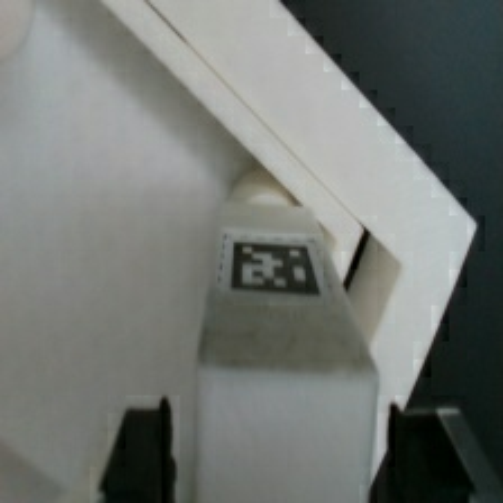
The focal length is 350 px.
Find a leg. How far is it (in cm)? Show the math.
Pixel: (281, 337)
Edge pixels: (198, 352), (369, 356)
Span in the image = √((369 − 198)² + (356 − 352)²) = 171 px
Actual span ≈ 2.9 cm
Distance = focal length × actual span / span in the image = 350 × 2.9 / 171 = 5.9 cm
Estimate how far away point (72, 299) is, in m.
0.15
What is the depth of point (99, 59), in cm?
13.3
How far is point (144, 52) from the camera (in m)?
0.13
